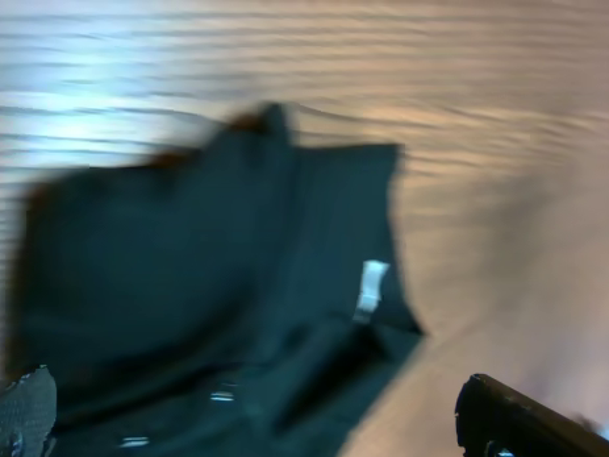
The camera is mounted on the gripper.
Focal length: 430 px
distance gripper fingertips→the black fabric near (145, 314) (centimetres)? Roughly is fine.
About 8 centimetres from the black fabric near (145, 314).

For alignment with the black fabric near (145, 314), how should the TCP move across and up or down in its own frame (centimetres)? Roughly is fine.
You'd move 4 centimetres left and 3 centimetres down.

